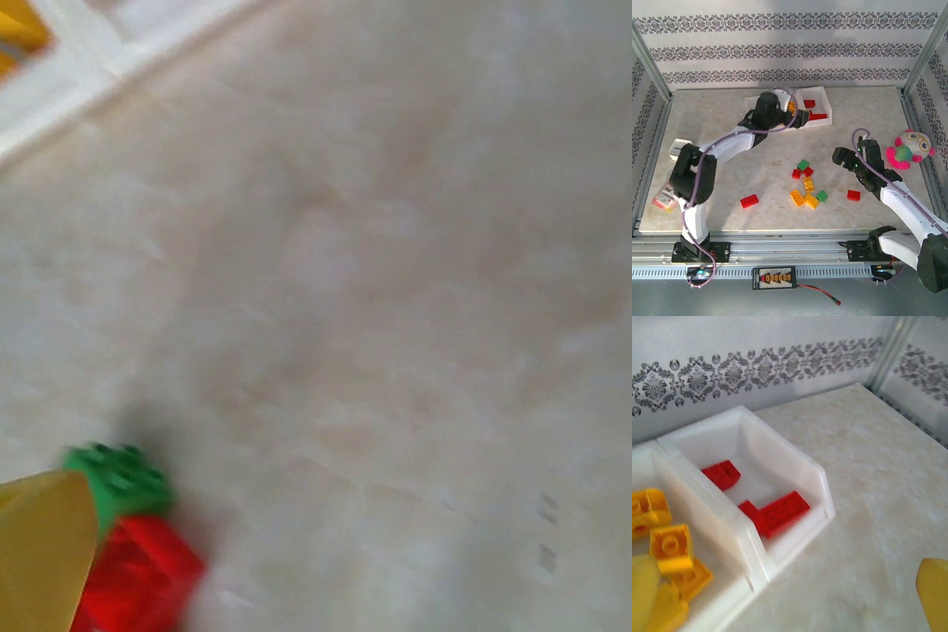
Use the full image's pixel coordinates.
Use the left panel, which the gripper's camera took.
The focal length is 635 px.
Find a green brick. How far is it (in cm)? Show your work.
Pixel: (115, 483)
Endpoints: (99, 443), (134, 513)
Size in pixels = √((134 − 99)² + (513 − 443)²) = 78 px
Actual size ≈ 3.0 cm
Depth = focal length × actual size / size in pixels = 635 × 3.0 / 78 = 24.4 cm
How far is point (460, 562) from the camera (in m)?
0.197
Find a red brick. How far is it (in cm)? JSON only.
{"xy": [141, 579], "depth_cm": 21.5}
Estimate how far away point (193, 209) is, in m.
0.284
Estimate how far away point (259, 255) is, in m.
0.263
